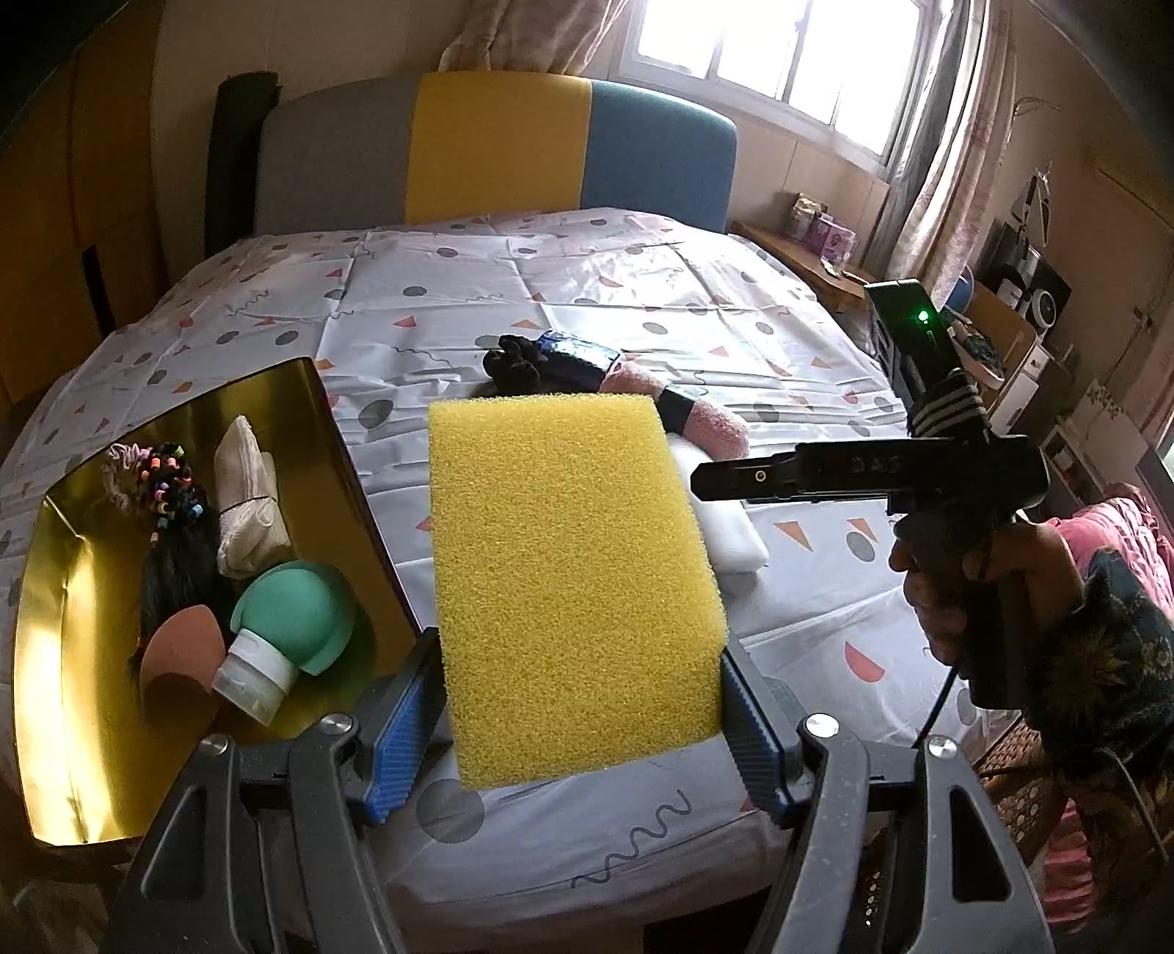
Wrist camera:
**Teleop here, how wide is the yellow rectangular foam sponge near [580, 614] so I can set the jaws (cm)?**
6.6

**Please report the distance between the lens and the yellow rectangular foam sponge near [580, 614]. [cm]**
10.0

